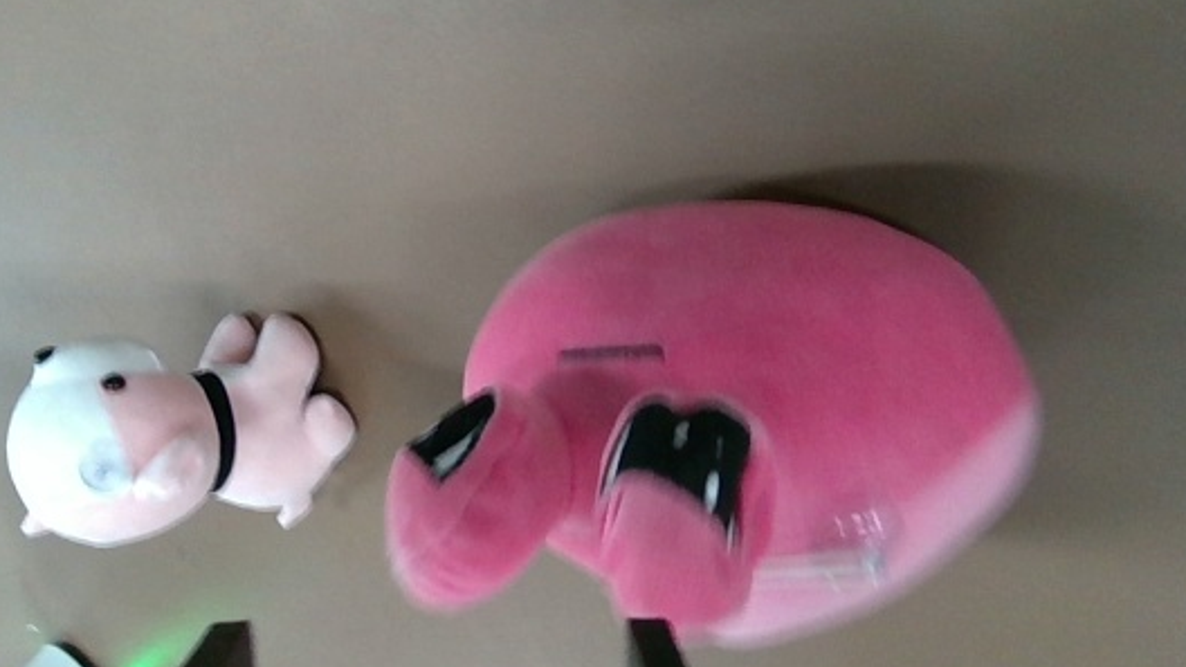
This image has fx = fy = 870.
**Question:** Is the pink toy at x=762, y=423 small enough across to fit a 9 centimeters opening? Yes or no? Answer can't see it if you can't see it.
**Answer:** no

